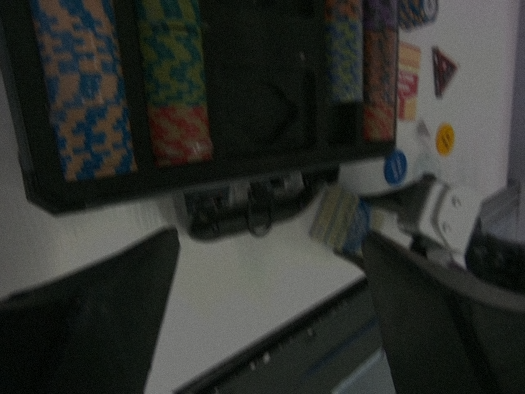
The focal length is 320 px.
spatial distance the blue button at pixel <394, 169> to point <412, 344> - 15 inches
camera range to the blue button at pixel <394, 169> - 17 inches
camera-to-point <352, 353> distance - 18 inches
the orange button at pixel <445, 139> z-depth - 20 inches
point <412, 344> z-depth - 4 inches
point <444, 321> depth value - 3 inches
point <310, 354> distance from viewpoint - 16 inches
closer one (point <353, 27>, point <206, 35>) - Point <206, 35>
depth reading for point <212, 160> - 9 inches
